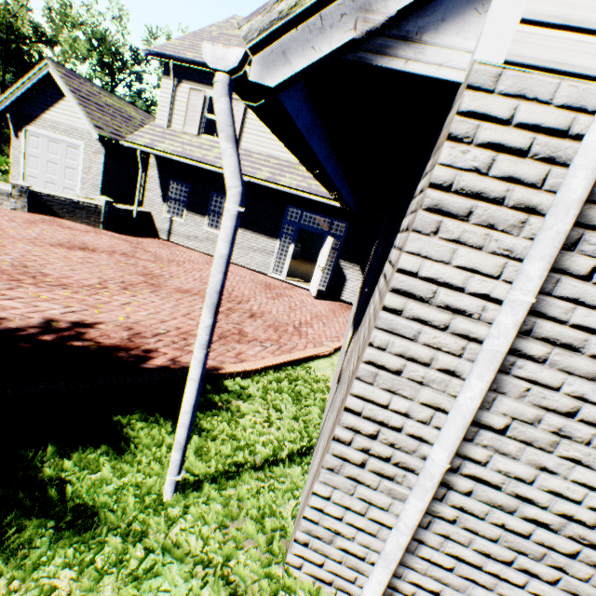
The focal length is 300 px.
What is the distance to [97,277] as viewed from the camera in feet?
21.0

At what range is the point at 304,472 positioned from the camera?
3.22m

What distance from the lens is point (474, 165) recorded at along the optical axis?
1495mm

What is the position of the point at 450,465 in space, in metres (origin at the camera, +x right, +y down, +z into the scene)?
(0.93, 1.02, 1.82)

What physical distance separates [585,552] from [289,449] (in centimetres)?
246

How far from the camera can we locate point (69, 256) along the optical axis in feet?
23.2

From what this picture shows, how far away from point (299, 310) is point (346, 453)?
713cm

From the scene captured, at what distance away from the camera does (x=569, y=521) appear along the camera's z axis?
1.72 metres

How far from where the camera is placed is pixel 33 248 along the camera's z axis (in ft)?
22.4

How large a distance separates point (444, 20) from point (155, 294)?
6.54 metres

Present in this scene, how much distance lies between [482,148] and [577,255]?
0.70m

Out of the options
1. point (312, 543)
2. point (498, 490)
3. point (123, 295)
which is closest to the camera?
point (498, 490)

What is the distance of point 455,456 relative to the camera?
1.80 metres

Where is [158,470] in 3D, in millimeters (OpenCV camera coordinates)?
(-1242, 1541, 2658)

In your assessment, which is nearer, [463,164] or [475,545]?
[463,164]

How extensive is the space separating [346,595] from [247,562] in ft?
2.53

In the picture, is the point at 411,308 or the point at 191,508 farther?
the point at 191,508

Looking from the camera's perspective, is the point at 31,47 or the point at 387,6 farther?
the point at 31,47

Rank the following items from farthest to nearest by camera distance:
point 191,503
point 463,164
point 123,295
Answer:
point 123,295
point 191,503
point 463,164

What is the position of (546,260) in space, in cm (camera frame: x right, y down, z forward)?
(115, -18, 139)

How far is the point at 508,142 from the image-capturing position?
145 centimetres

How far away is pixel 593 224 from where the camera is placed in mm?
1429

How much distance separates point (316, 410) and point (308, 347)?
7.66 feet
